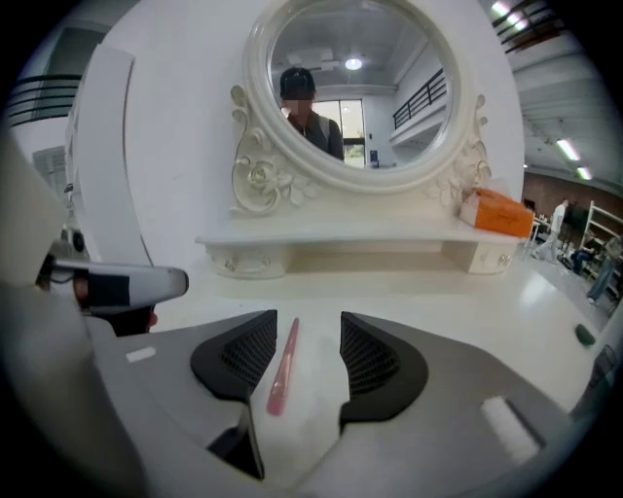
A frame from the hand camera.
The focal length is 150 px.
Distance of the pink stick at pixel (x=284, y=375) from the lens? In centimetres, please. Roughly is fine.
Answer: 12
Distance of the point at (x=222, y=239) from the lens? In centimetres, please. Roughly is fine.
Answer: 23
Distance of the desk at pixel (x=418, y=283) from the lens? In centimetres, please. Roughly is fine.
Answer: 23
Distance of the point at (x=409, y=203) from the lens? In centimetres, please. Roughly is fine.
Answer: 29
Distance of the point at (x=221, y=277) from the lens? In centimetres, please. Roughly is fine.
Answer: 29
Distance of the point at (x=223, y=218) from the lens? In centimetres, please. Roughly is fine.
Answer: 40
